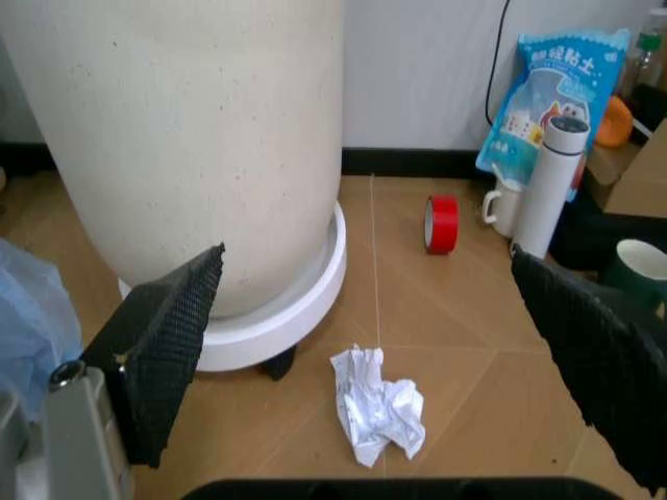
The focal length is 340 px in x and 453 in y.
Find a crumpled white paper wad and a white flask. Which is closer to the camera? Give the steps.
Crumpled white paper wad: at (380, 406), depth ≈ 47.7 cm
White flask: at (550, 182), depth ≈ 59.4 cm
Compare the depths: 47.7 < 59.4
Answer: crumpled white paper wad
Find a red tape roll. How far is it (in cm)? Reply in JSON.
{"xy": [442, 223], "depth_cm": 66.4}
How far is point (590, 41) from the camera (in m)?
0.65
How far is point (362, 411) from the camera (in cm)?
46.9
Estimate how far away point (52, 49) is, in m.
0.29
